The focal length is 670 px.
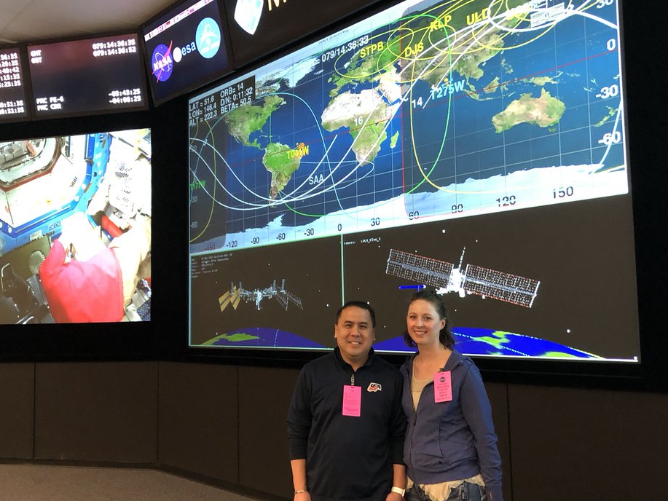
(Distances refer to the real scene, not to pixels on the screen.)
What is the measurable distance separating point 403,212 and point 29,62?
11.6ft

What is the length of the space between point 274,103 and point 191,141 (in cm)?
102

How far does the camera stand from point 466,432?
1.86m

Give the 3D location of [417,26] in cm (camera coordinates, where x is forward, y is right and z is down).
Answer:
(339, 42, -112)

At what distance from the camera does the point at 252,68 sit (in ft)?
14.5

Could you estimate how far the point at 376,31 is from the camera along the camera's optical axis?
3.60 m

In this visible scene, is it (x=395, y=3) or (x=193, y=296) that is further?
(x=193, y=296)

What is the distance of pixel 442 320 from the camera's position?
1.94 m

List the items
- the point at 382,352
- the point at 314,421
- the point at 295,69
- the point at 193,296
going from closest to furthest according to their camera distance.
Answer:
the point at 314,421 → the point at 382,352 → the point at 295,69 → the point at 193,296

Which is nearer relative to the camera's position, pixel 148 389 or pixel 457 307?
pixel 457 307

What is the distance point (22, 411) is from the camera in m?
5.40

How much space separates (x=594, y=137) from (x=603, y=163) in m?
0.11

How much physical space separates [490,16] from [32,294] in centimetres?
423

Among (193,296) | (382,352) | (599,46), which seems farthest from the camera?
(193,296)

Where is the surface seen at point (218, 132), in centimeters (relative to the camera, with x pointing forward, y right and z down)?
(469, -80, -82)

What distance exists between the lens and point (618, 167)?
2614 mm

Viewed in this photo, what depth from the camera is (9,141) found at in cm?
569

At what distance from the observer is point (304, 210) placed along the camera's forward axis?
3982 mm

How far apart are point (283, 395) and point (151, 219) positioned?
78.3 inches

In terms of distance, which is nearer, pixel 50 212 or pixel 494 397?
pixel 494 397

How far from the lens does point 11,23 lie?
5.10 metres

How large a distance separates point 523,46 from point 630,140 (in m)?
0.67

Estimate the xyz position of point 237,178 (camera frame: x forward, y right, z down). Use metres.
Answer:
(4.52, -0.65, -0.48)
